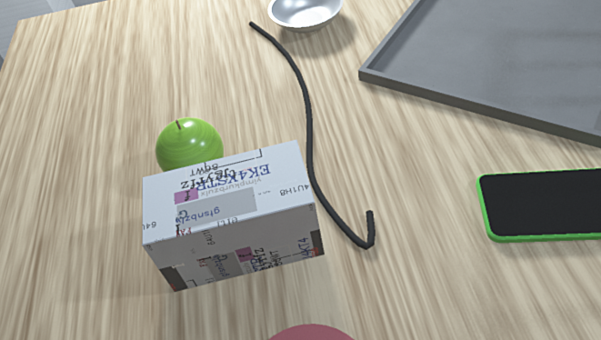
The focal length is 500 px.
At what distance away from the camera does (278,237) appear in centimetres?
39.3

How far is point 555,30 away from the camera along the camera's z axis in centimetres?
57.1

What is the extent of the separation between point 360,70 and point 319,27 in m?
0.099

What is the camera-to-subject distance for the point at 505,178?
0.441 meters

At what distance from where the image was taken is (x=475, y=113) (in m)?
0.509

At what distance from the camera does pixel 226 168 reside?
404 mm

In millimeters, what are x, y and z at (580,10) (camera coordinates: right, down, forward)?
(321, -183, 589)

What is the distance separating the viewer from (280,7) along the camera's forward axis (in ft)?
2.166

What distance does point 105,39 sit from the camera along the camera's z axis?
69.7 centimetres

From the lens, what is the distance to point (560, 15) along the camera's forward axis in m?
0.587

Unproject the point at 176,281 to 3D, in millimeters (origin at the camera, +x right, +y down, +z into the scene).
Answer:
(-101, 91, 409)

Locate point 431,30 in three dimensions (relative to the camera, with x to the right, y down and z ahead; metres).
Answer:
(0.154, -0.165, 0.603)

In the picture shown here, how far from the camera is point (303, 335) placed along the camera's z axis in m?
0.377

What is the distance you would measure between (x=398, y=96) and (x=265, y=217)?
0.793 ft

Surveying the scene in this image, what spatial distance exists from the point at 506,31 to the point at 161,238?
451 millimetres
